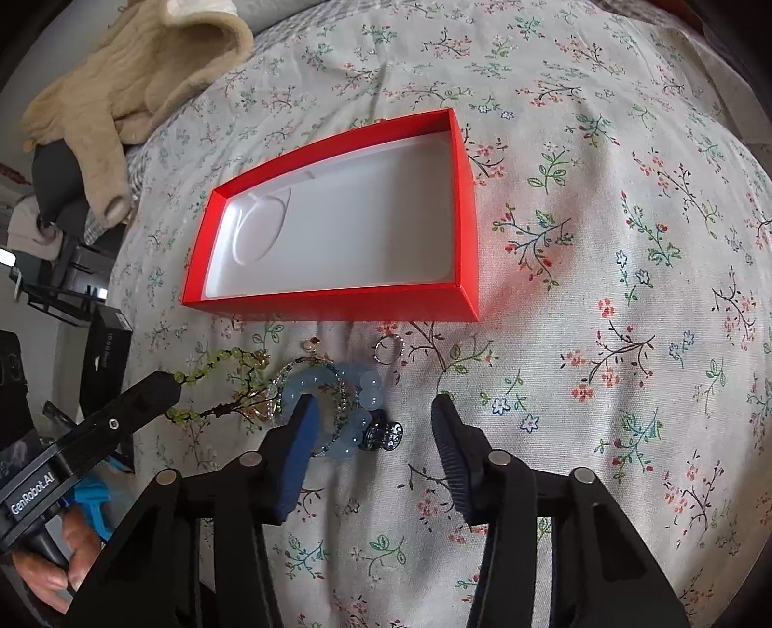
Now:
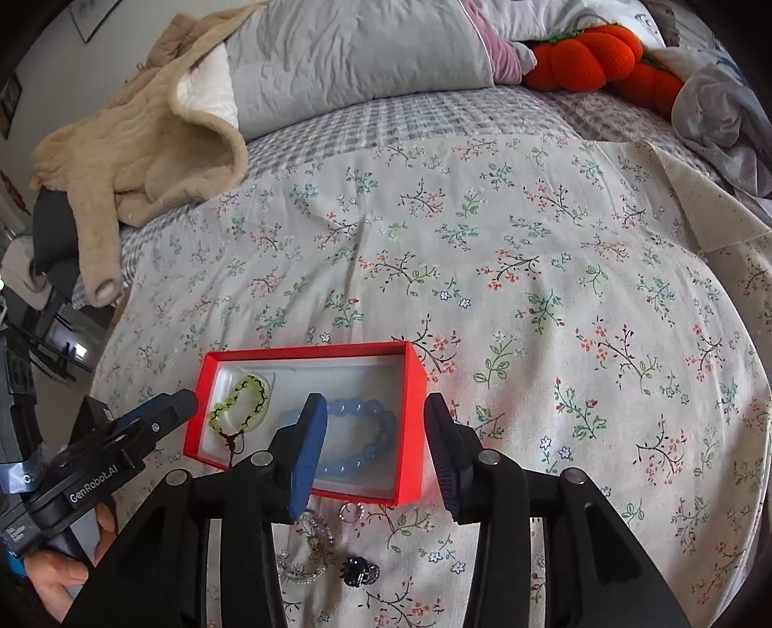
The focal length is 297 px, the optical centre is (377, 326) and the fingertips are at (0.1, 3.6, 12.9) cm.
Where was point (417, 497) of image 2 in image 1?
[474, 318]
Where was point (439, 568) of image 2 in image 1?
[506, 424]
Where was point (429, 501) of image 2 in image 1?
[490, 323]
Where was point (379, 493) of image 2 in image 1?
[431, 282]
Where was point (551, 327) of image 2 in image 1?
[606, 143]
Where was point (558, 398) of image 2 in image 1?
[627, 212]
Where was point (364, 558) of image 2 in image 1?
[404, 417]
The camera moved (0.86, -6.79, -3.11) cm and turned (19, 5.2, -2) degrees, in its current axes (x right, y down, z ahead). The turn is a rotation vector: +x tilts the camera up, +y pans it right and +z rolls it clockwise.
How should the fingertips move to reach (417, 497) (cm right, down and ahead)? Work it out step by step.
Same point in image 1: (474, 318)
Lens distortion: too large to triangulate
Depth by eye: about 16.4 cm
Right of the camera: about 2.5 cm
Down from the camera: about 10.8 cm
From the fingertips = (right, down, depth) - fingertips = (2.5, 10.8, 16.4) - (0.1, 3.6, 12.9) = (2.4, 7.2, 3.5) cm
Between the fingers? no
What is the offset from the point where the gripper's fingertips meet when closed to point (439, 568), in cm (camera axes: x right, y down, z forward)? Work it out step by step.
Same point in image 1: (506, 424)
Lens distortion: too large to triangulate
Depth by eye: about 14.3 cm
Right of the camera: about 4.1 cm
Down from the camera: about 15.8 cm
From the fingertips = (right, down, depth) - fingertips = (4.1, 15.8, 14.3) - (0.1, 3.6, 12.9) = (4.0, 12.2, 1.4) cm
Between the fingers? no
